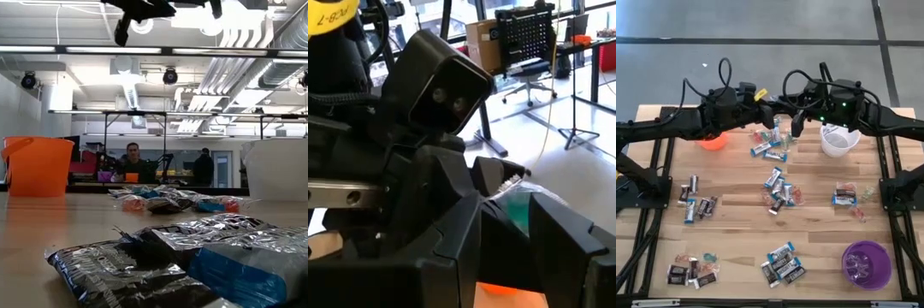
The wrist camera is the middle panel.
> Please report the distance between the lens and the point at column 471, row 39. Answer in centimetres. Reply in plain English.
The point at column 471, row 39 sits 236.6cm from the camera.
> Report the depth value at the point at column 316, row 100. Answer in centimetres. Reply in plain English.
Relative to the camera, the point at column 316, row 100 sits at a depth of 16.6cm.
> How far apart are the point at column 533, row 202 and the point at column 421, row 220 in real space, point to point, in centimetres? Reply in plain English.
The point at column 533, row 202 and the point at column 421, row 220 are 5.4cm apart.
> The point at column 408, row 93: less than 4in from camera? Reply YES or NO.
NO
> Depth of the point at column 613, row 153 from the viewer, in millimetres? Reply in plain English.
The distance between the lens and the point at column 613, row 153 is 2288mm.
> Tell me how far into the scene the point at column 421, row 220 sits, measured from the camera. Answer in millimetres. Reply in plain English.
The z-distance from the camera to the point at column 421, row 220 is 125mm.
